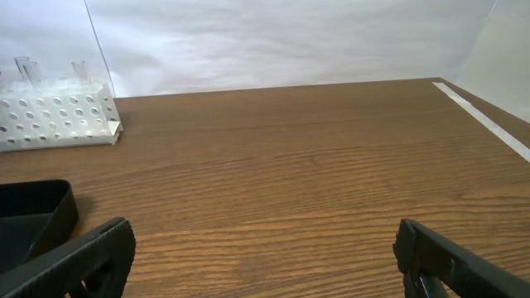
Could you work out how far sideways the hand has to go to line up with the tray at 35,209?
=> 270 millimetres to the left
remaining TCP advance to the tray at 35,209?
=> 132 millimetres
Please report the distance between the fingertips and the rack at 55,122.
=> 431 millimetres
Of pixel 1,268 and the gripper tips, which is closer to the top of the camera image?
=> the gripper tips
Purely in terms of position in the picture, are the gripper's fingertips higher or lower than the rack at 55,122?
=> lower
